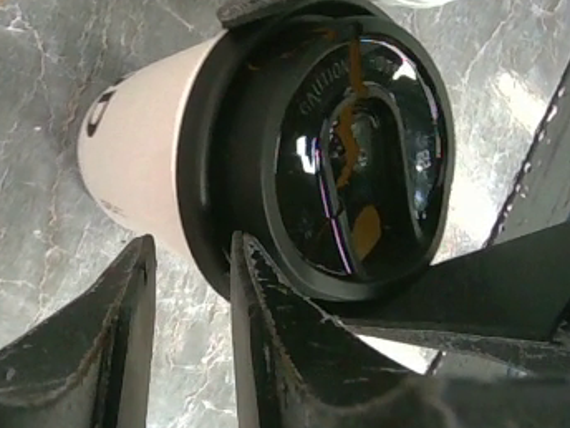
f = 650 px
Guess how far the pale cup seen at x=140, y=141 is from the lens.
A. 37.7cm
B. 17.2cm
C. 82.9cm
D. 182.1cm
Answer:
B. 17.2cm
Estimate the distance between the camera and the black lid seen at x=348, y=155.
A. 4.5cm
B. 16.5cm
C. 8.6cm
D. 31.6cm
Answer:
B. 16.5cm
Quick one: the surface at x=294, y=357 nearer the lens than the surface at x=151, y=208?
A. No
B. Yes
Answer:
B. Yes
